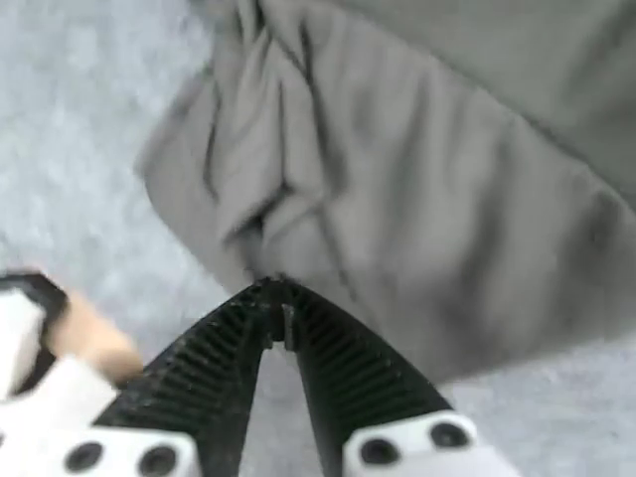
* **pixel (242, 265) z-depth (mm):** 129
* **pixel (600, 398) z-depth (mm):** 163
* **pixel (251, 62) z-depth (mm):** 110
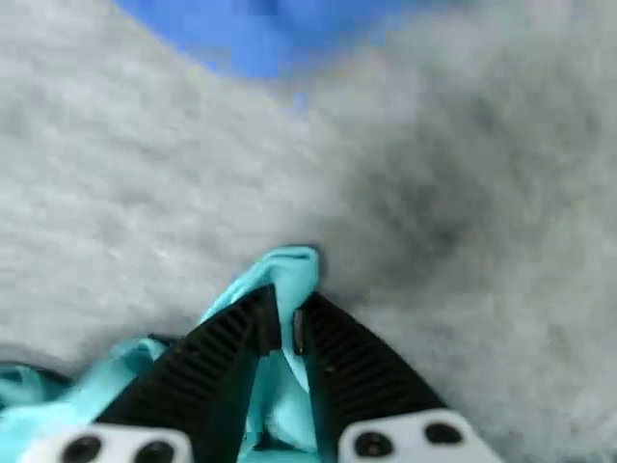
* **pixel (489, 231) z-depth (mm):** 102
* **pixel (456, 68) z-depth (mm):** 79
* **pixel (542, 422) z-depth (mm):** 149
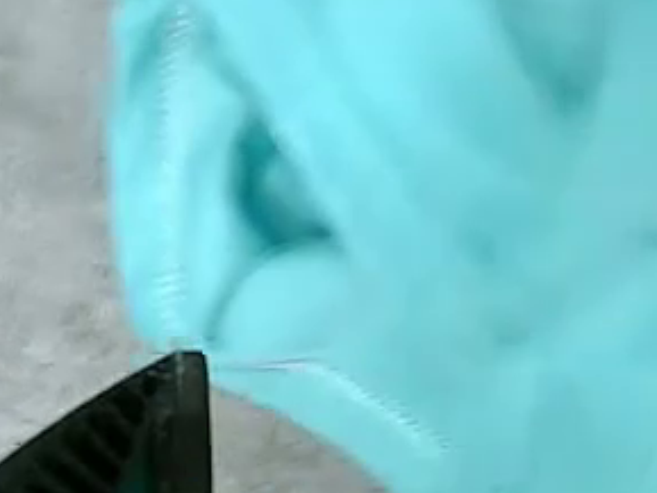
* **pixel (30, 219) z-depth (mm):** 231
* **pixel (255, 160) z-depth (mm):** 216
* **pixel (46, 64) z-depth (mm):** 218
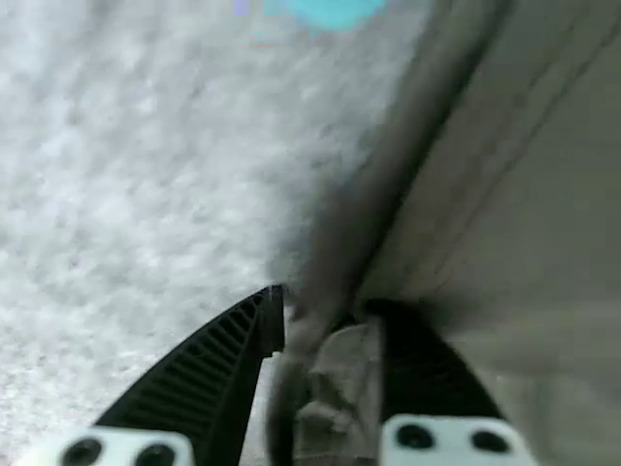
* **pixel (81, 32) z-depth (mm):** 67
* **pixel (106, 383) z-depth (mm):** 150
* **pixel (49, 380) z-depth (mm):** 151
